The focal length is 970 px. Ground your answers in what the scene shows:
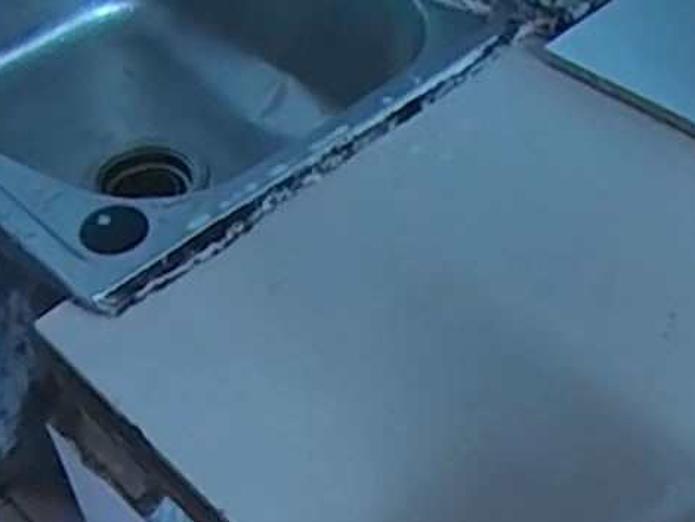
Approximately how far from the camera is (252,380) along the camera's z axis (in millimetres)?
493

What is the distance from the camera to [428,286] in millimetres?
520

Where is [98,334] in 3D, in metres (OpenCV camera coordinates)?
(-0.130, 0.039, 0.496)

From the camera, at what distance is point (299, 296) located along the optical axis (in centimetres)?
52.5

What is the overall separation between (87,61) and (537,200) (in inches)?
22.00

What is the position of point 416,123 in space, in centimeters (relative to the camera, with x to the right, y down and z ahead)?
(4.2, -8.5, 60.6)

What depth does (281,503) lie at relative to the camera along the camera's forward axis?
1.458 ft

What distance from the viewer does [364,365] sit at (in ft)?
1.642

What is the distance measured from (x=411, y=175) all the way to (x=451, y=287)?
8.9cm

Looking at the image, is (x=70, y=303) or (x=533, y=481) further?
(x=70, y=303)

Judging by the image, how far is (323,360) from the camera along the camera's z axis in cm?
50.2

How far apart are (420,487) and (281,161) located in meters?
0.215

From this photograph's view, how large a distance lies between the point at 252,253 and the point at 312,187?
0.187 feet

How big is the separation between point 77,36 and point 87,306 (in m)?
0.516

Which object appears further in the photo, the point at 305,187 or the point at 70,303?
the point at 305,187

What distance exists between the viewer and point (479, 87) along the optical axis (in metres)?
0.630

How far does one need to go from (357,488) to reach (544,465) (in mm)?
87

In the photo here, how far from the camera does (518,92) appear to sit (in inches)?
24.58

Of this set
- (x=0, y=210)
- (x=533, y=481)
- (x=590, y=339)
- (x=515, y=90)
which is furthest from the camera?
(x=515, y=90)

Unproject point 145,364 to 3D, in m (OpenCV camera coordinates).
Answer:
(-0.104, 0.053, 0.490)

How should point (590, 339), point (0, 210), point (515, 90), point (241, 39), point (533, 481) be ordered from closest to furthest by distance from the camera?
point (533, 481) → point (590, 339) → point (0, 210) → point (515, 90) → point (241, 39)

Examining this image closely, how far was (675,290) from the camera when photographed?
1.680ft

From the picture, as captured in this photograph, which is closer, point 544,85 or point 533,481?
point 533,481
